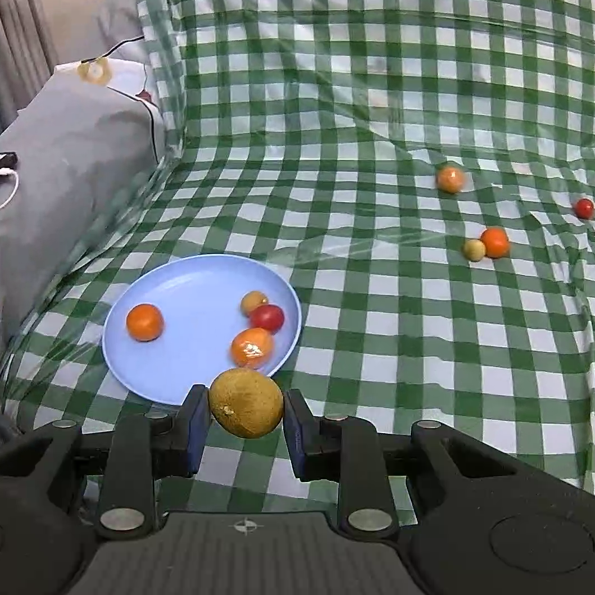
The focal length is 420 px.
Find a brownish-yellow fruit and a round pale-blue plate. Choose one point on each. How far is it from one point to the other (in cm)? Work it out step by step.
Brownish-yellow fruit: at (245, 400), depth ≈ 13.5 cm
Round pale-blue plate: at (199, 294), depth ≈ 46.2 cm
Gap across the image ≈ 6.8 cm
Depth gap = 46.2 - 13.5 = 32.7 cm
Distance = √(gap across the image² + depth gap²) = √(6.8² + 32.7²) = 33.4 cm
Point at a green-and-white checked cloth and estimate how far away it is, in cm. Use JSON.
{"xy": [327, 63], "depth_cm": 61.4}
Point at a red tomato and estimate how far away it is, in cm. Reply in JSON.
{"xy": [267, 316], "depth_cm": 40.4}
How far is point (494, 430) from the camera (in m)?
0.306
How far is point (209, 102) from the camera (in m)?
0.686
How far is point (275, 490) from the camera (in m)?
0.306
